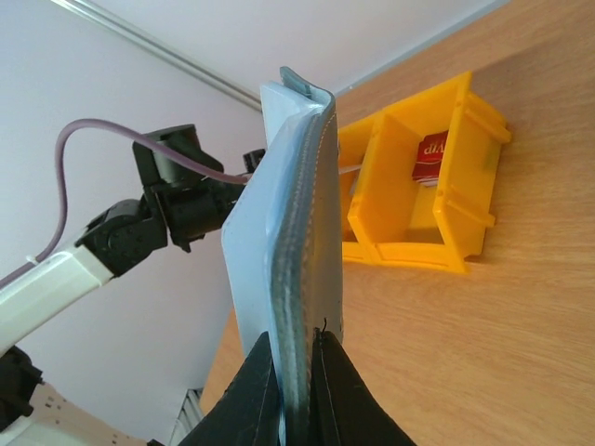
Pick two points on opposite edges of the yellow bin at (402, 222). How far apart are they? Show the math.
Real span ≈ 18.0 cm
Edges: (412, 266), (429, 89)
Span in the image = √((429 - 412)² + (266 - 89)²) = 178 px
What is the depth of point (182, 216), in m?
0.40
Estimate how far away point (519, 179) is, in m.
0.34
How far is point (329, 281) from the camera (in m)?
0.11
